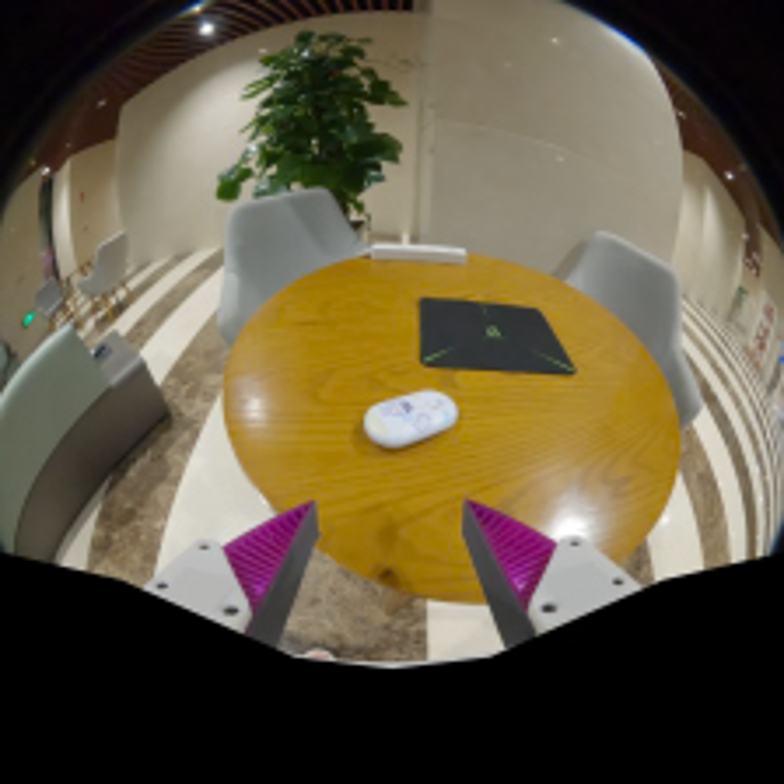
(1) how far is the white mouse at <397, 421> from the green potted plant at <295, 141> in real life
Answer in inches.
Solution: About 63.6 inches, straight-line.
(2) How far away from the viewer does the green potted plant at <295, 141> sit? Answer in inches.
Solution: Roughly 43.7 inches.
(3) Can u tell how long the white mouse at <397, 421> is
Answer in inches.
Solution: Probably 4.1 inches.
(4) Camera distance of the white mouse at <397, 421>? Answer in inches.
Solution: It's about 12.4 inches away.
